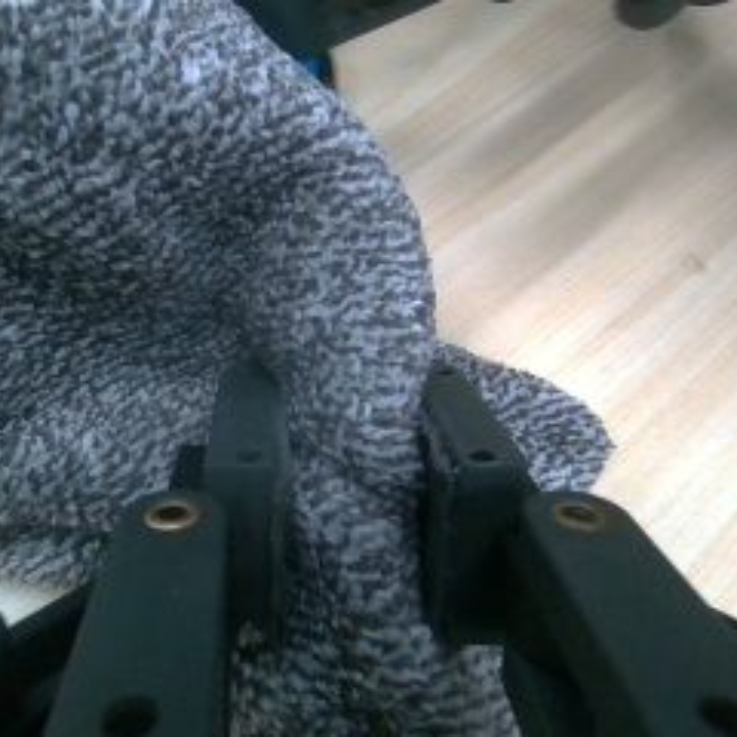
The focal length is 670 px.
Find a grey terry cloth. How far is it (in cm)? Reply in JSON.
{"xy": [99, 210], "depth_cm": 8.3}
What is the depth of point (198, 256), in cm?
8.9
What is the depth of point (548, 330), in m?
0.15
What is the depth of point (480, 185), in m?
0.16
